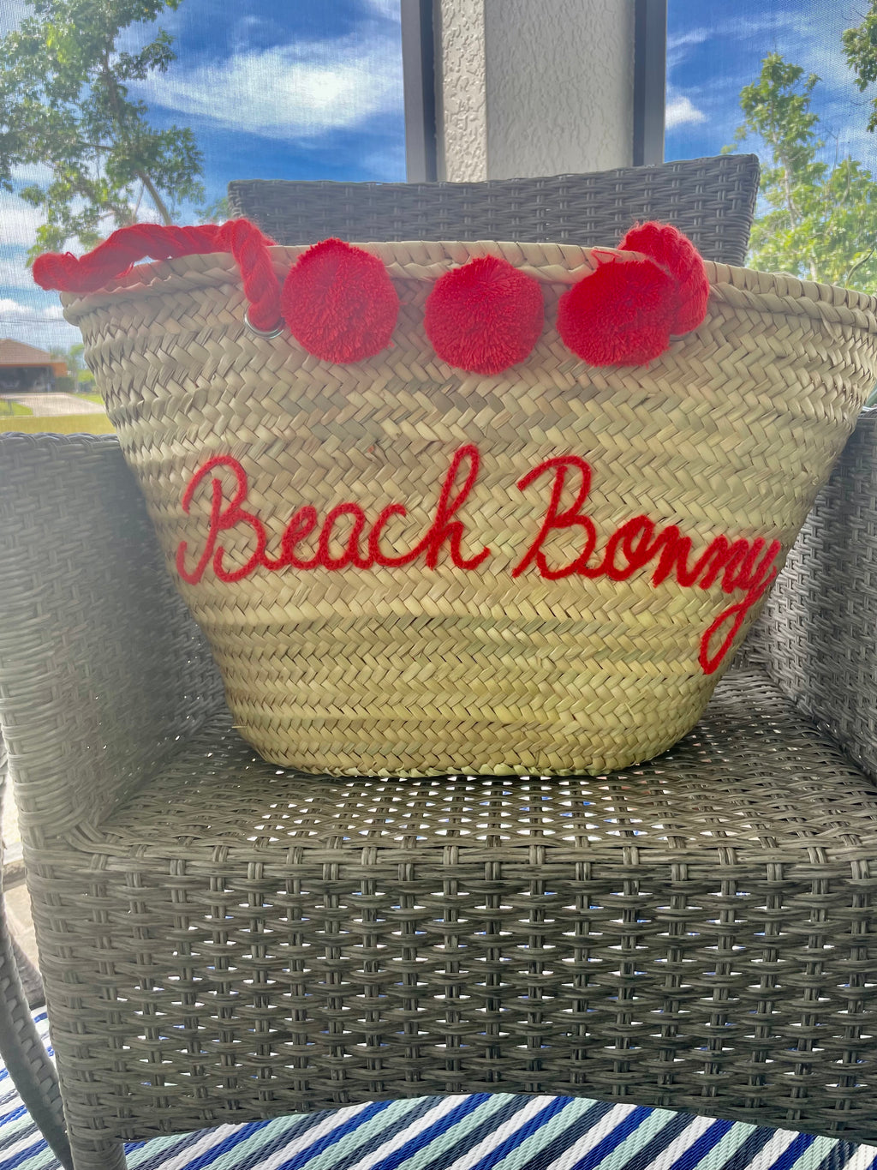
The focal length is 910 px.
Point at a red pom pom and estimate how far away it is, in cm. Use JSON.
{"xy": [339, 302], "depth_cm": 54.3}
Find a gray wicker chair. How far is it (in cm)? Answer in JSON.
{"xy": [518, 206], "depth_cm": 97.4}
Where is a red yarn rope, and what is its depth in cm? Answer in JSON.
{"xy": [170, 249], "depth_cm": 57.3}
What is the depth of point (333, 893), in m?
0.567
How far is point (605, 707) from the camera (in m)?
0.657
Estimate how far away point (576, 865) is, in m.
0.558
